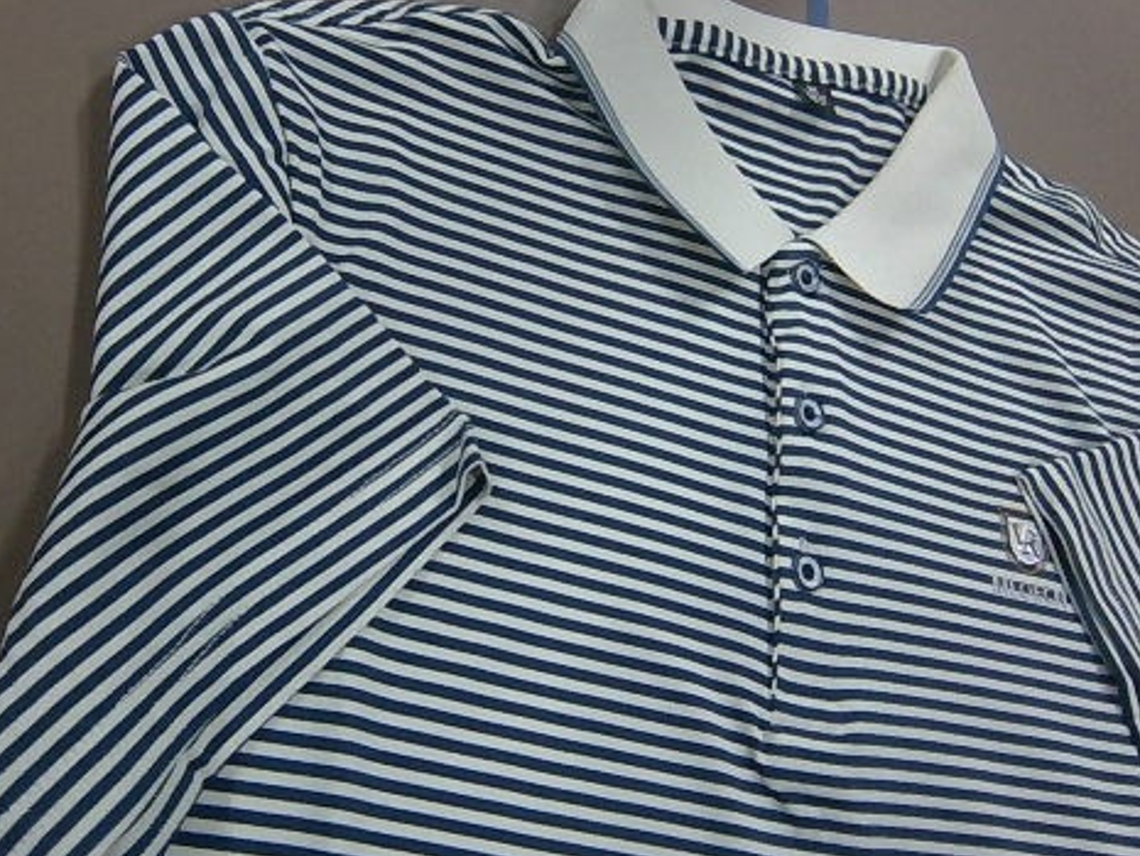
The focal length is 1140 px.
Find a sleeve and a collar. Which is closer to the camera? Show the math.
Sleeve: at (273, 464), depth ≈ 29.7 cm
Collar: at (898, 241), depth ≈ 40.6 cm
Compare the depths: 29.7 < 40.6
Answer: sleeve
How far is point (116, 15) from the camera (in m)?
0.332
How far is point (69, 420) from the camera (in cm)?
29.0
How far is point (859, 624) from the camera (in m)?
0.353
